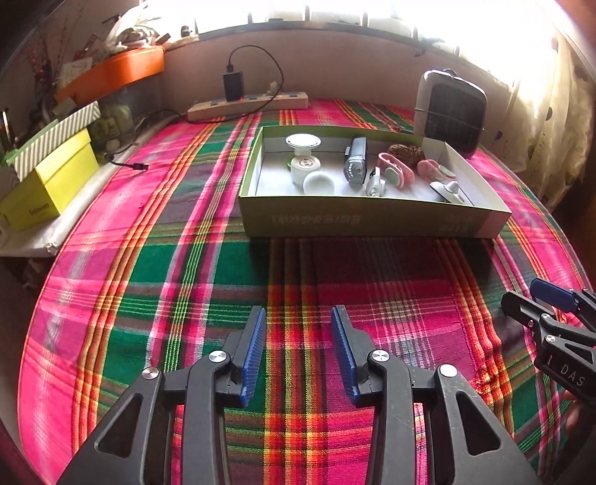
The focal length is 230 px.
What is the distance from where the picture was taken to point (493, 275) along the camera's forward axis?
0.470 feet

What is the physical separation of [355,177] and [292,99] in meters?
0.30

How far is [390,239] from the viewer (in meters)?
0.17

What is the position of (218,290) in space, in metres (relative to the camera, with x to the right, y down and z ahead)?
(-0.050, 0.023, 0.140)

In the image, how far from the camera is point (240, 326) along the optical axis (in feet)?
0.41

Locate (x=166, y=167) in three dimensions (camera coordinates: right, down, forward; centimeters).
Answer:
(-17.2, -11.3, 25.1)

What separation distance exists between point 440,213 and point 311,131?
0.552ft

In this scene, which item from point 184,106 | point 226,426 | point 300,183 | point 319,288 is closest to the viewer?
point 226,426

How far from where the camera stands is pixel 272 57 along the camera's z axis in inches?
15.57

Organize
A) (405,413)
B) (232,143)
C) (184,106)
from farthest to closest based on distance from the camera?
(184,106), (232,143), (405,413)

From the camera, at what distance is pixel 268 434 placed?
3.38 inches

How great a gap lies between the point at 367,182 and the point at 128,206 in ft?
0.85

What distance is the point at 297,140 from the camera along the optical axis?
20.5 cm

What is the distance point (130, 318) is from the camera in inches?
4.83

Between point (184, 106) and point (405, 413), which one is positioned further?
point (184, 106)

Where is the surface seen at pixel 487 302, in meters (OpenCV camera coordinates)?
(0.144, 0.037, 0.128)

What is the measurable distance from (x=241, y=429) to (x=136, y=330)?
3.59 inches

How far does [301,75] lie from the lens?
0.44m

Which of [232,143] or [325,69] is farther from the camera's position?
[325,69]

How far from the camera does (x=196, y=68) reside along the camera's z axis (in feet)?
1.27

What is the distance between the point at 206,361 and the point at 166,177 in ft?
0.80

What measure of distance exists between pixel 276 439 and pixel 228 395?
0.05 m

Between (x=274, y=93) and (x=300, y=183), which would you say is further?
(x=274, y=93)
